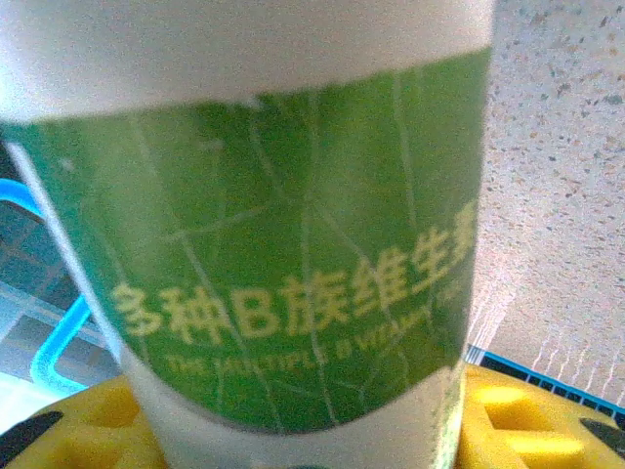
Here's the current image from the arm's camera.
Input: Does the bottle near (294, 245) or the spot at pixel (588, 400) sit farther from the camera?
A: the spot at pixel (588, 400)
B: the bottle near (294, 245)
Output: A: the spot at pixel (588, 400)
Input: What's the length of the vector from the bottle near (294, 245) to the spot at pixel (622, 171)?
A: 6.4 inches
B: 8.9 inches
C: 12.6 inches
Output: A: 6.4 inches
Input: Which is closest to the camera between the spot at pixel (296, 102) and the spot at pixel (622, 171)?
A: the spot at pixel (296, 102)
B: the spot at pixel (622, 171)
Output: A: the spot at pixel (296, 102)
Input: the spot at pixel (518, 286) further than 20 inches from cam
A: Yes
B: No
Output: B: No
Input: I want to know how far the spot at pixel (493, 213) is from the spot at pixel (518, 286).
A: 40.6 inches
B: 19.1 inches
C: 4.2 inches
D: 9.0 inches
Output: C: 4.2 inches
